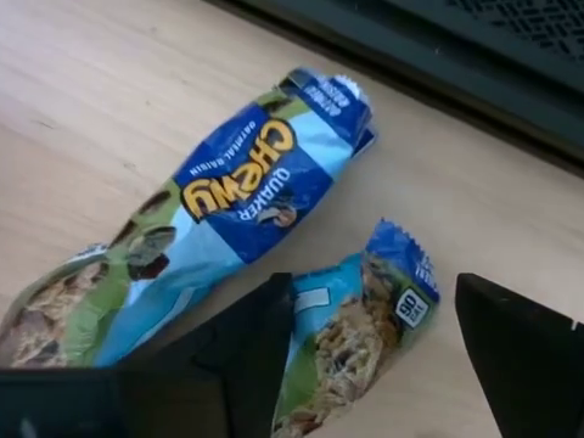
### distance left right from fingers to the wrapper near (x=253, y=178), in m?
left by 0.030 meters

